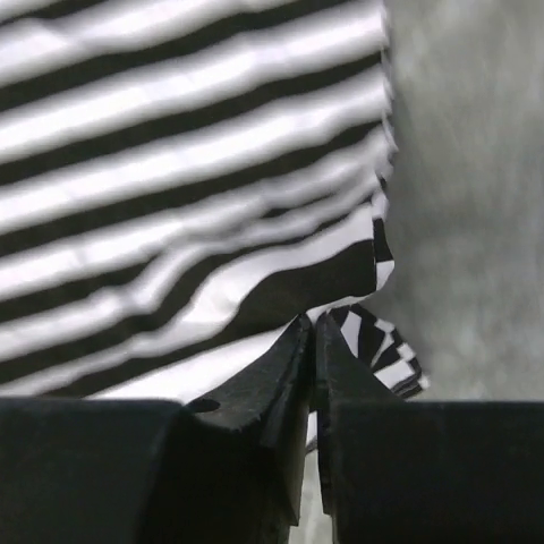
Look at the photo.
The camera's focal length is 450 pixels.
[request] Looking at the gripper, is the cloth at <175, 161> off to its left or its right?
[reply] Left.
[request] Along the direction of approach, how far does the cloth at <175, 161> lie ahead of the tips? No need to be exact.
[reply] Approximately 12 cm.
